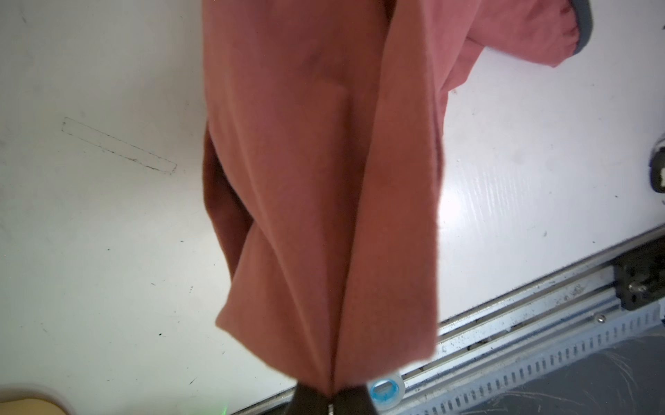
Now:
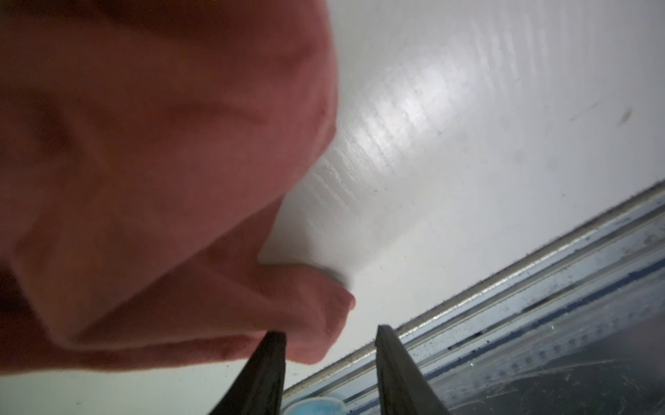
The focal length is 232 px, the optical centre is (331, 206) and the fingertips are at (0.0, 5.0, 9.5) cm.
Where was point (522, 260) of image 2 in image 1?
[510, 293]
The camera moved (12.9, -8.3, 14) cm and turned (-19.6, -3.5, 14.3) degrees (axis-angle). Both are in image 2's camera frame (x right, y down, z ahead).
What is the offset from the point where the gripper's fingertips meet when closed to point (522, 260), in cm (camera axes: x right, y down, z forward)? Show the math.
In image 1: (510, 293)
Lens distortion: small
Without the rotation = (510, 293) rotated by (19.6, 3.5, -14.3) degrees = (533, 164)
Parallax in y = 164 - 260 = -96 px
Pixels from centre = 164 - 206 = -42 px
Depth = (focal length · move down - pixels from centre · move ahead) / parallax = (232 · (-8.3) - (-42) · 14) / (-96) = (-1925.6 - (-588)) / (-96) = -1337.6 / (-96) = 13.9 cm
Right of the camera ≈ 11.5 cm
Down from the camera ≈ 3.1 cm
From the fingertips = (right, down, depth) - fingertips = (11.5, 3.1, 13.9) - (0.0, 5.0, 9.5) = (11.5, -1.9, 4.4) cm
Between the fingers? no
